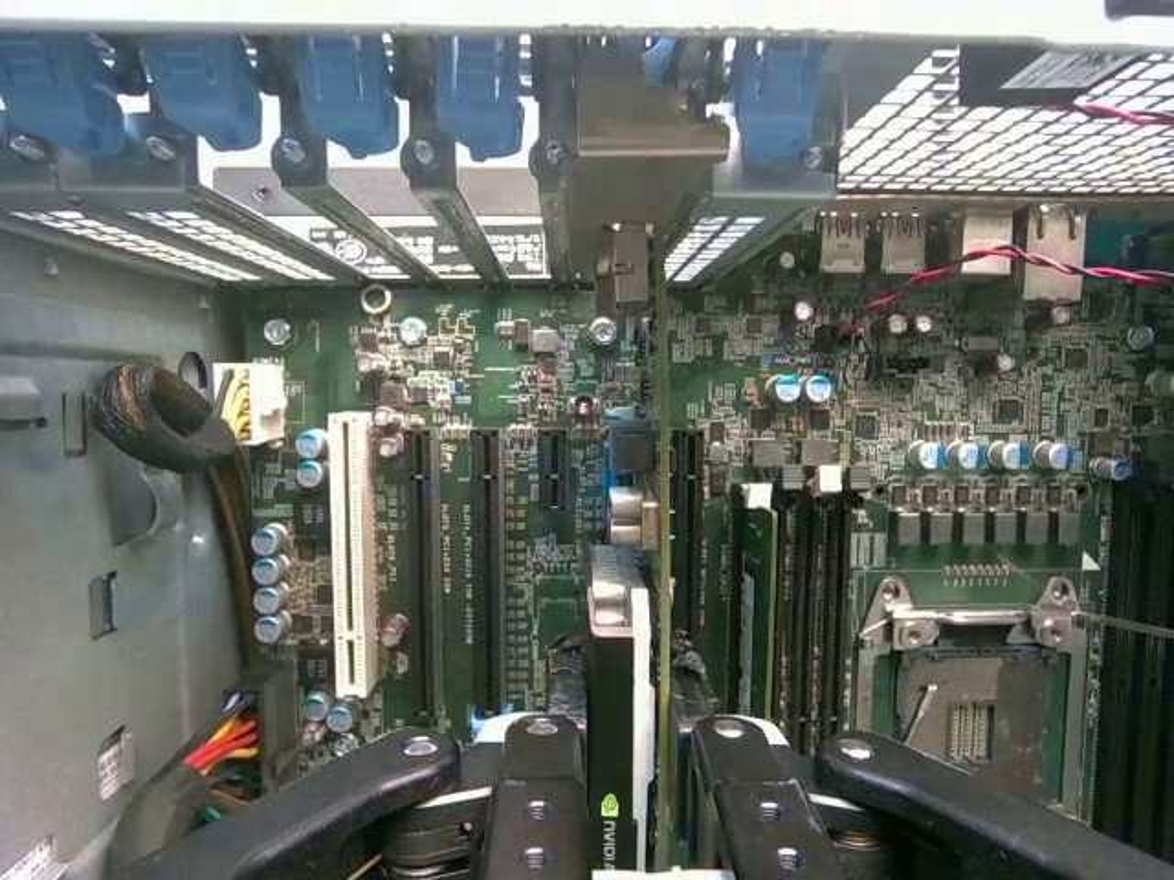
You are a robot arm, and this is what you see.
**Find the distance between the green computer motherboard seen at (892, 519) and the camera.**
0.229 meters

